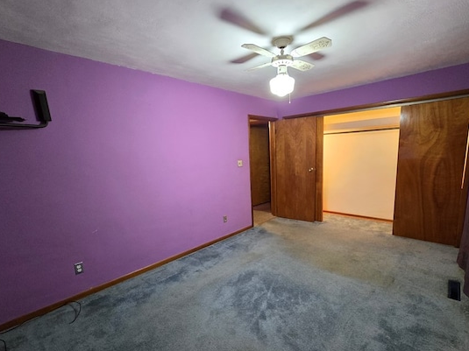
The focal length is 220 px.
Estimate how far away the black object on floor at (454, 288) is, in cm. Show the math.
Edges: (454, 279), (453, 300)
True span ≈ 19.2 cm
Span in pixels = √((454 − 453)² + (300 − 279)²) = 21 px
Depth = focal length × true span ÷ span in pixels = 220 × 19.2 ÷ 21 = 201.1 cm
